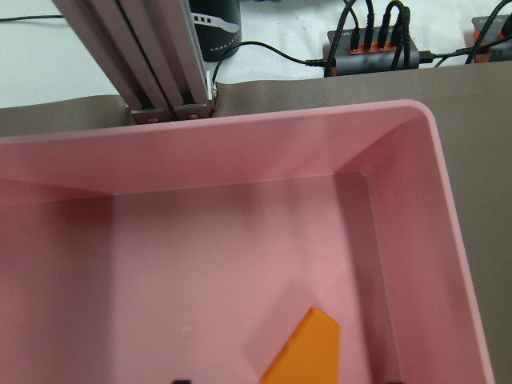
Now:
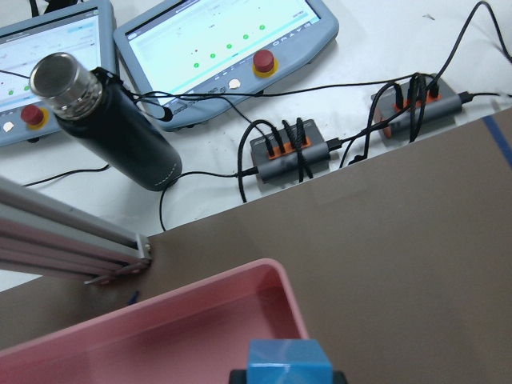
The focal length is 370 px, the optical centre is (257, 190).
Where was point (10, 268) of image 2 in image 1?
[76, 25]
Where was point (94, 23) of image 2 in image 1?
out of view
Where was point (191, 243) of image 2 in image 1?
[264, 104]
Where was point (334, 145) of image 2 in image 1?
[426, 57]
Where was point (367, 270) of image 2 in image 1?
[464, 179]
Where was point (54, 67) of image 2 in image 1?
out of view
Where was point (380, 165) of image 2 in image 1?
[500, 72]
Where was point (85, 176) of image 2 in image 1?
hidden
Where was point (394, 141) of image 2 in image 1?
hidden
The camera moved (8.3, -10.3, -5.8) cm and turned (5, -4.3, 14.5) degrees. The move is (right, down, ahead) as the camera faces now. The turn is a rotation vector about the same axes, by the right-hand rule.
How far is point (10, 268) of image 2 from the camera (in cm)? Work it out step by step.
Match in image 1: (76, 25)
Lens distortion: small
With the camera's turn undone = (76, 25) rotated by (-5, 4.3, -14.5) degrees = (85, 110)
Parallax in y = 110 - 268 = -158 px
Pixels from centre = 110 - 190 = -80 px
Depth = (focal length * move down - pixels from centre * move ahead) / parallax = (370 * (-10.3) - (-80) * (-5.8)) / (-158) = (-3811 - 464) / (-158) = -4275 / (-158) = 27.1 cm
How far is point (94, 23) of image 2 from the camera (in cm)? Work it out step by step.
Match in image 1: out of view, so can't triangulate
Depth: about 60.6 cm
